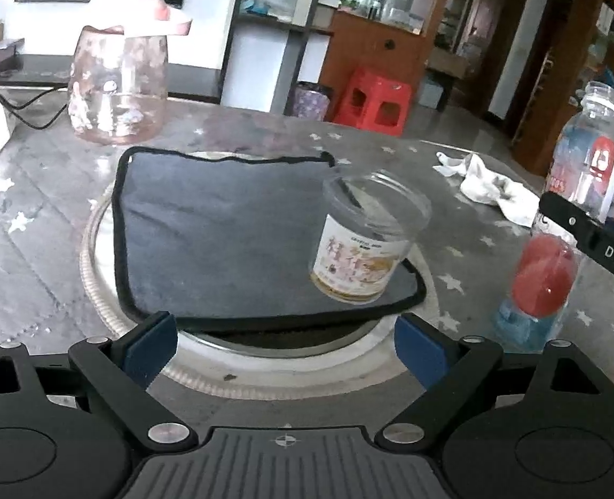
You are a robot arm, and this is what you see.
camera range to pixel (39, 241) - 25 cm.
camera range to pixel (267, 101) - 227 cm.
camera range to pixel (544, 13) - 358 cm.
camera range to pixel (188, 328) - 24 cm.
